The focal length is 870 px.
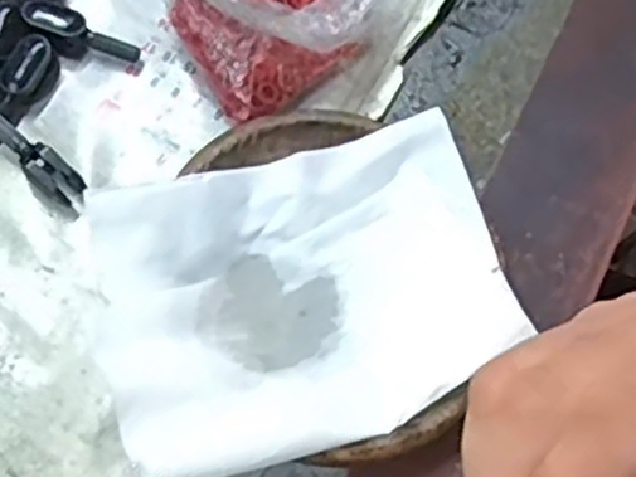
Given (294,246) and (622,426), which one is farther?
(294,246)

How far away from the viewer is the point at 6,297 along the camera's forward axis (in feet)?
0.926

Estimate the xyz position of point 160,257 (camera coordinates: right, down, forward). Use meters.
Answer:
(-0.049, 0.006, 0.270)

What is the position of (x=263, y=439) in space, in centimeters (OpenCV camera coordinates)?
(-1.6, 5.9, 25.4)

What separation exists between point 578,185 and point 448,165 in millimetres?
52

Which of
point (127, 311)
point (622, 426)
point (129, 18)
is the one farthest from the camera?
point (129, 18)

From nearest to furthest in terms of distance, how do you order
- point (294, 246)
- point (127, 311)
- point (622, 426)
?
point (622, 426), point (127, 311), point (294, 246)

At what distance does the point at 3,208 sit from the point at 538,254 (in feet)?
0.604

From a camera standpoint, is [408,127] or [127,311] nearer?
[127,311]

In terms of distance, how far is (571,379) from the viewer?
187 mm

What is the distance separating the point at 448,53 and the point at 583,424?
189 mm

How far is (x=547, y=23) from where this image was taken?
1.107 feet

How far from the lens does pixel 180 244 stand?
0.275 m

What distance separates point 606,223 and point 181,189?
0.146 m

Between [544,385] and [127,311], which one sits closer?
[544,385]

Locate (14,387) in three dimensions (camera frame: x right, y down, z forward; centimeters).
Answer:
(-9.7, 4.8, 27.3)

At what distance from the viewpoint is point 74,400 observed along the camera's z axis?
27.3cm

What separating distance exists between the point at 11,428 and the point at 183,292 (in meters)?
0.069

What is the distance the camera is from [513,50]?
33.2cm

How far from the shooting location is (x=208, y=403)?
25.5 centimetres

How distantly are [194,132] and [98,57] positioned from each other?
4.7 cm

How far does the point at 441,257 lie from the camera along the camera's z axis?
28.6 centimetres

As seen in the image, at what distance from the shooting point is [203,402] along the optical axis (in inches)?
10.02
